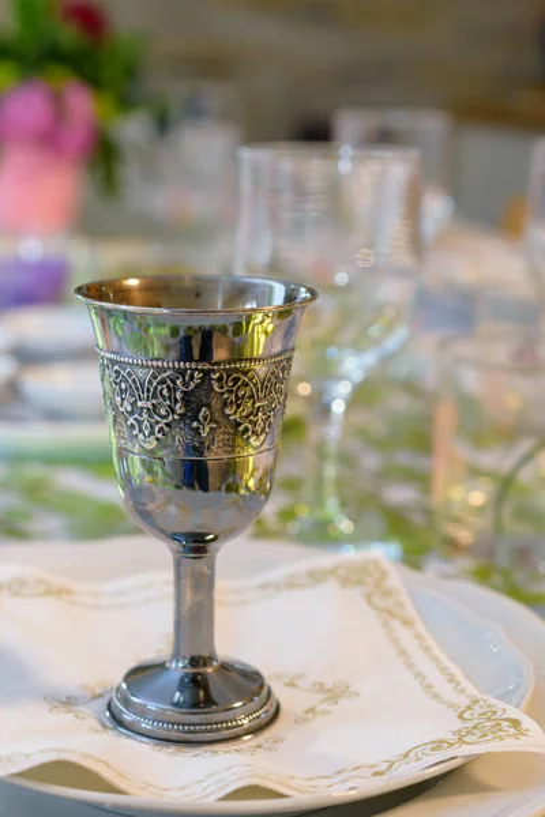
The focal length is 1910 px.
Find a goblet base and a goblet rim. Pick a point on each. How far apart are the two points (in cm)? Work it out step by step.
Goblet base: at (192, 703), depth ≈ 59.7 cm
Goblet rim: at (196, 278), depth ≈ 61.3 cm
Gap across the image ≈ 13.4 cm
Depth gap = 61.3 − 59.7 = 1.6 cm
Distance = √(gap across the image² + depth gap²) = √(13.4² + 1.6²) = 13.5 cm
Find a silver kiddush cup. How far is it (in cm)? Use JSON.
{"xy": [195, 470], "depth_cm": 58.0}
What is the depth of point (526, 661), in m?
0.619
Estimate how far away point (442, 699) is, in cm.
60.4
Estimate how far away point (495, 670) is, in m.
0.628
